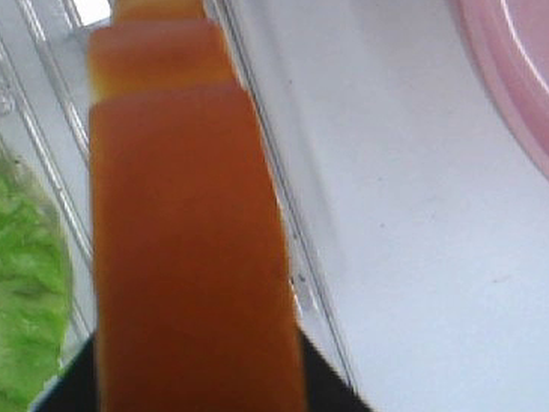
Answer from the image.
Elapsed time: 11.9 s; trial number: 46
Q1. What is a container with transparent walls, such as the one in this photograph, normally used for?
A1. It is normally used for storing items while keeping them visible.

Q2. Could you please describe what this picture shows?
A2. The picture shows a close view of orange-brown, block-like pieces in front of clear plastic walls, with a leafy green item on the left, a pale surface on the right and part of a rounded pink object in the upper right corner.

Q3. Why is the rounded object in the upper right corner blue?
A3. The rounded object in the upper right corner is pink, not blue.

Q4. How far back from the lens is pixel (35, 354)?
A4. 0.209 metres.

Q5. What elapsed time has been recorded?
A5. The recorded elapsed time is 11.9 s.

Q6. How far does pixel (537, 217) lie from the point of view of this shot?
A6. 0.221 metres.

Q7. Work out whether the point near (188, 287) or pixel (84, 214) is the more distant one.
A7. Pixel (84, 214).

